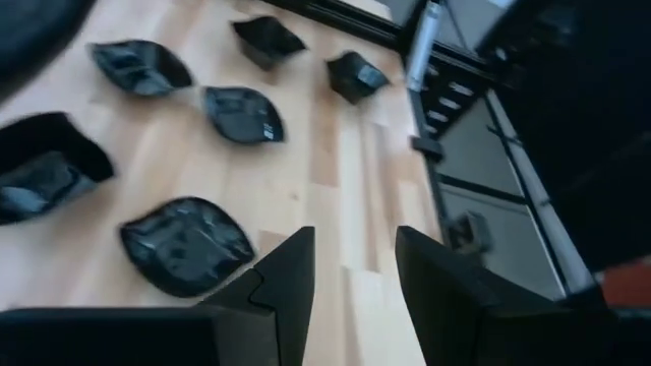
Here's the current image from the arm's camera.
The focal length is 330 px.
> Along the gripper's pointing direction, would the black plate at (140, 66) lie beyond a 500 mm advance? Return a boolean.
False
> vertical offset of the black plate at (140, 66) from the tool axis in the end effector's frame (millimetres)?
57 mm up.
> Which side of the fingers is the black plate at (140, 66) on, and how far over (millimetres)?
218 mm left.
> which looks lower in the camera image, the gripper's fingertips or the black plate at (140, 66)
The gripper's fingertips.
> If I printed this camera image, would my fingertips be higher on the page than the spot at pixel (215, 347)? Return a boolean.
True.
